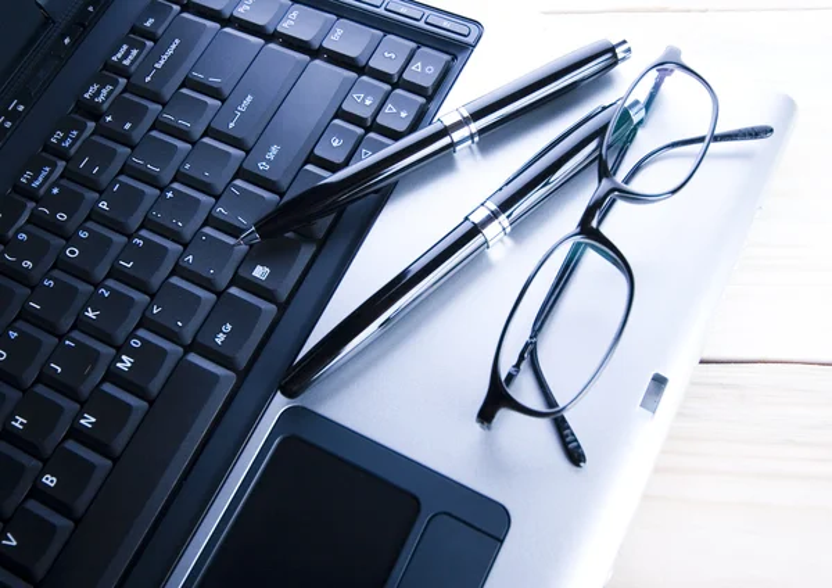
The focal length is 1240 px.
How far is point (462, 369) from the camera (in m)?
0.367
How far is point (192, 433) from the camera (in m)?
0.361
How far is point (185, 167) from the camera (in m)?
0.388
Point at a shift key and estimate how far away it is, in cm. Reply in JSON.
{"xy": [297, 126], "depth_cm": 39.2}
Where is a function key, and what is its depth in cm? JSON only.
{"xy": [351, 43], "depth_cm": 40.1}
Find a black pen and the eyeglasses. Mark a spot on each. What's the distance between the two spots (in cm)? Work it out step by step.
Black pen: at (440, 137), depth ≈ 38.6 cm
Eyeglasses: at (590, 264), depth ≈ 37.4 cm
Gap in the image plane ≈ 6.0 cm
Depth gap = 38.6 - 37.4 = 1.2 cm
Distance = sqrt(gap in the image plane^2 + depth gap^2) = sqrt(6.0^2 + 1.2^2) = 6.1 cm
